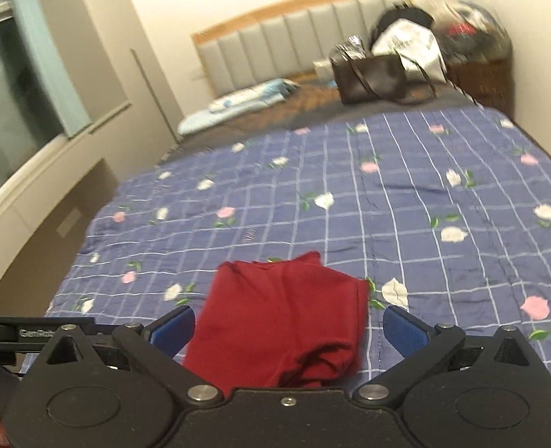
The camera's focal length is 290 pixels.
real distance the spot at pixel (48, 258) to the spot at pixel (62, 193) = 24.6 inches
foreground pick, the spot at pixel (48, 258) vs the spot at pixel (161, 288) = The spot at pixel (161, 288)
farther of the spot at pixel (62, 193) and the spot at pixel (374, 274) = The spot at pixel (62, 193)
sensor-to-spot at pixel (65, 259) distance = 65.5 inches
